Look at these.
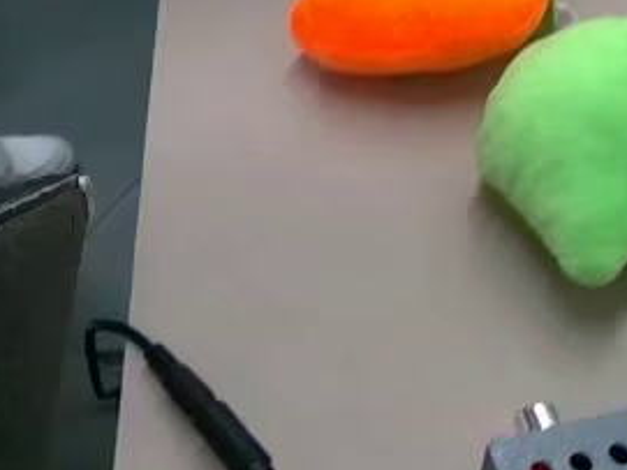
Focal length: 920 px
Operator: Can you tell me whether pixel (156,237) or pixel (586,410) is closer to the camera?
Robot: Pixel (586,410)
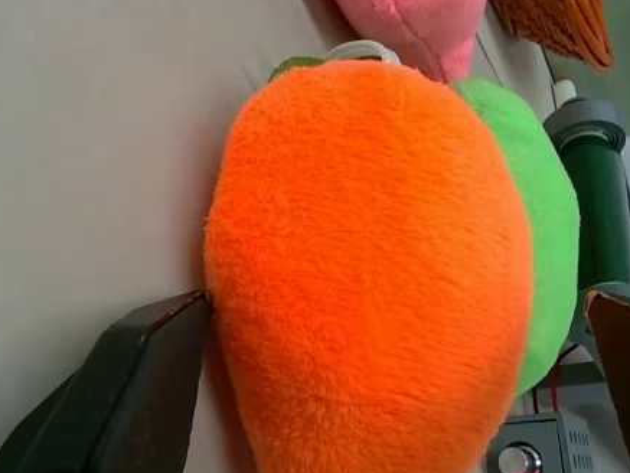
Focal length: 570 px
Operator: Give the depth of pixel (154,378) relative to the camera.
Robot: 2.9 inches
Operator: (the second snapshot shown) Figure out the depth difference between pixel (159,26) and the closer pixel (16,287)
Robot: 1.4 inches
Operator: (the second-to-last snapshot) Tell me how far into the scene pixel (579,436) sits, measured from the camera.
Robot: 8.7 inches
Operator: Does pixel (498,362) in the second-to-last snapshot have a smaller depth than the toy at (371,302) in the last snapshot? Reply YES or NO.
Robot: NO
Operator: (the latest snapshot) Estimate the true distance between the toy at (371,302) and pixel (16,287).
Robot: 2.1 inches
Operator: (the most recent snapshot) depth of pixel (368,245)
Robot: 3.8 inches
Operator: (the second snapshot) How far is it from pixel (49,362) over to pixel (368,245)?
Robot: 2.0 inches
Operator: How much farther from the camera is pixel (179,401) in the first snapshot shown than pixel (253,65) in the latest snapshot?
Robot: 4.4 inches
